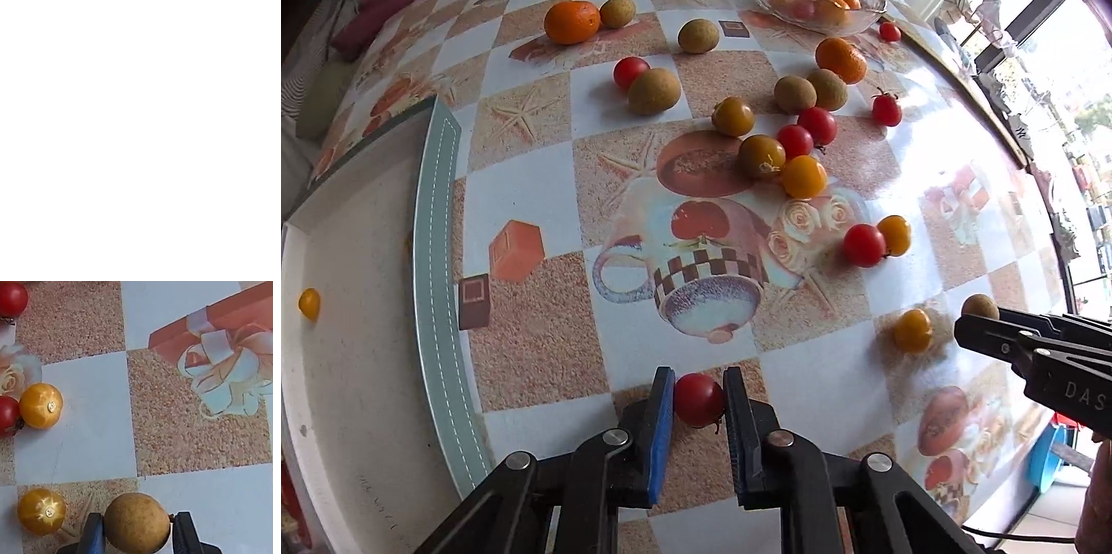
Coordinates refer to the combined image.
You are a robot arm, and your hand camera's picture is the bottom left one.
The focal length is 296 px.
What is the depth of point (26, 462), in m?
0.149
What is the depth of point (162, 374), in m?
0.141
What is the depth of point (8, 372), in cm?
15.4
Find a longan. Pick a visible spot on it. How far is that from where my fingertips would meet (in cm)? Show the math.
Where the fingertips would meet: at (140, 529), depth ≈ 12.9 cm
Longan: at (138, 524), depth ≈ 10.9 cm
Forward = object depth − fingertip depth = 10.9 − 12.9 = -2.0 cm
Right of the fingertips ≈ -0.1 cm
Down from the fingertips ≈ -0.8 cm
Straight-line distance = √(forward² + right² + down²) = √((-2.0)² + (-0.1)² + (-0.8)²) = 2.2 cm
